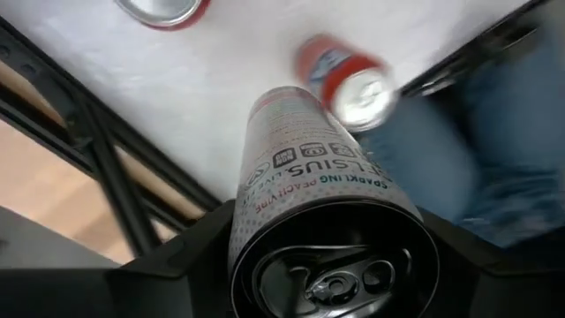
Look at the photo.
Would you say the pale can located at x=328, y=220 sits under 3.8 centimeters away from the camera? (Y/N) N.
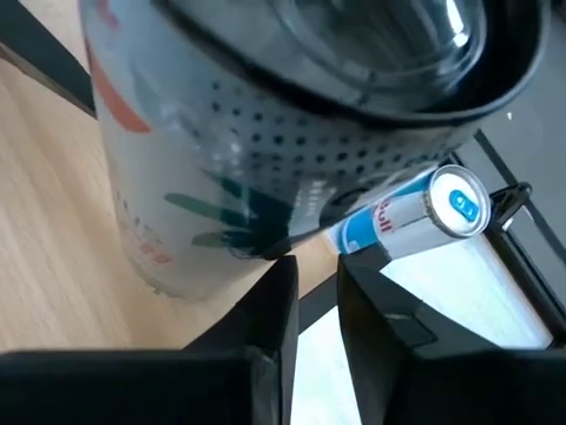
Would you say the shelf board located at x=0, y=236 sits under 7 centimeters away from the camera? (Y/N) N.
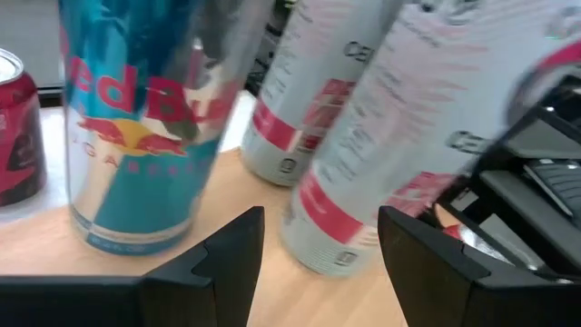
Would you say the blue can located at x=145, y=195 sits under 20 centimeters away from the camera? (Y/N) Y.
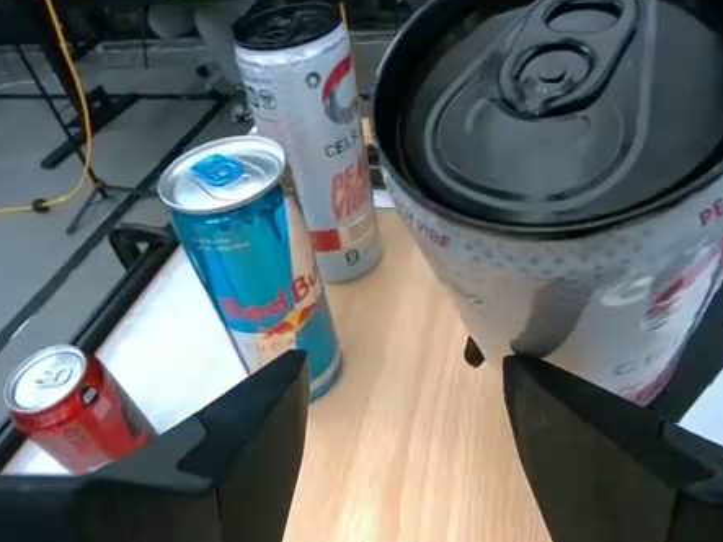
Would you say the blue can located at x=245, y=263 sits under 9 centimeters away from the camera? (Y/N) N.
